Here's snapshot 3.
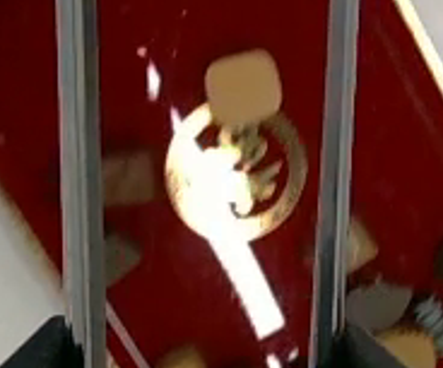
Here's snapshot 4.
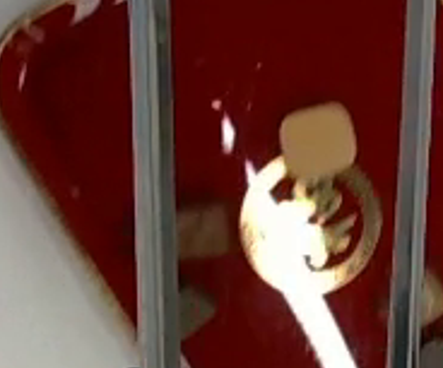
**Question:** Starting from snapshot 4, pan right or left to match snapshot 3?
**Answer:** right

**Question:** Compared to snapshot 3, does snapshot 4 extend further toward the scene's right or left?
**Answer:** left

